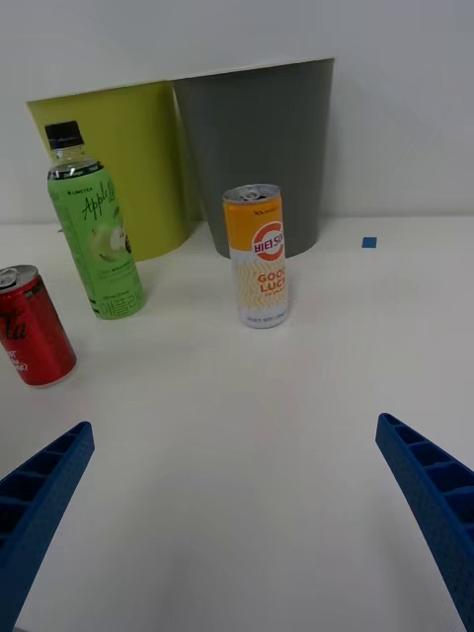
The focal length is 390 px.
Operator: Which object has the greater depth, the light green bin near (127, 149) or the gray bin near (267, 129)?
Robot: The light green bin is more distant.
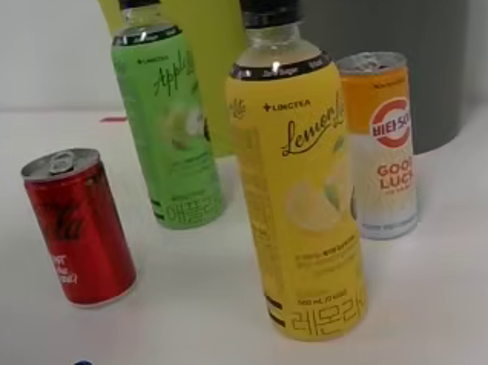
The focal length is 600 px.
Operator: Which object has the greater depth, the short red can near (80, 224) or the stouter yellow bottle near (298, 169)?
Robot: The short red can is more distant.
